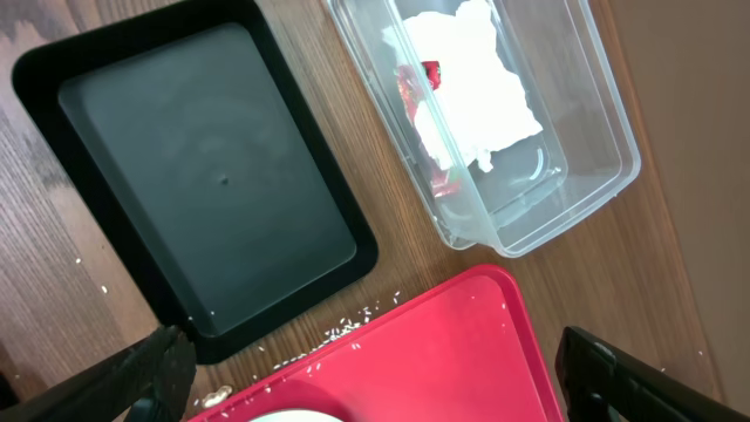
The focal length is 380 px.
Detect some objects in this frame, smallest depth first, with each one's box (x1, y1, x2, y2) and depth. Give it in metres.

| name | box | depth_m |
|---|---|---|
| black tray | [13, 0, 377, 363] | 0.334 |
| red wrapper | [398, 61, 459, 198] | 0.399 |
| white crumpled tissue | [383, 0, 543, 172] | 0.405 |
| clear plastic container | [329, 0, 641, 258] | 0.417 |
| red tray | [192, 265, 564, 422] | 0.426 |

